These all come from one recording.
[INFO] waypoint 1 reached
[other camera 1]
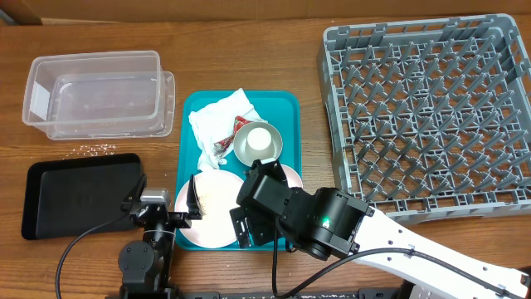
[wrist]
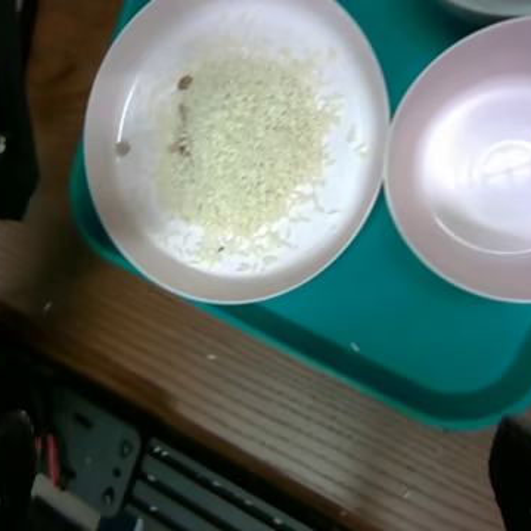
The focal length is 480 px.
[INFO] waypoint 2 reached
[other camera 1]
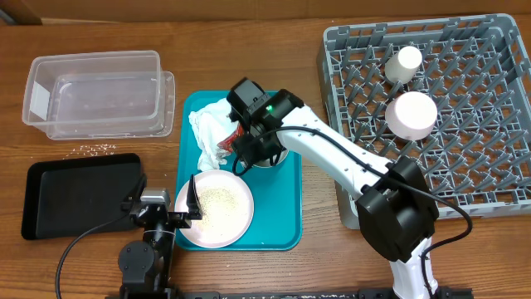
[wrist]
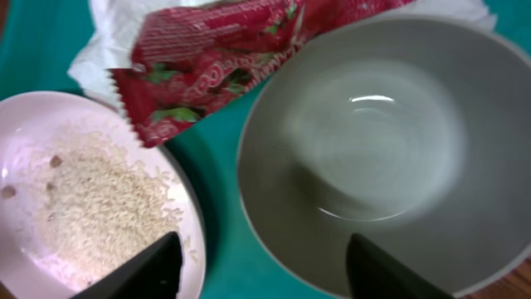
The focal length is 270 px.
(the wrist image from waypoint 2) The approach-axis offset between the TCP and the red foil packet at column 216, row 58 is 33mm.
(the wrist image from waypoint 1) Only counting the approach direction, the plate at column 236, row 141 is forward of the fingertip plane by 204mm.
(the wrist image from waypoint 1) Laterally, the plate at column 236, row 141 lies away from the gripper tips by 15mm to the left.
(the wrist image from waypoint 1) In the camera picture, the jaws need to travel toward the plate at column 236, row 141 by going up.
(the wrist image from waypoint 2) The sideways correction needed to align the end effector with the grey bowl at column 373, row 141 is 59mm to the right.
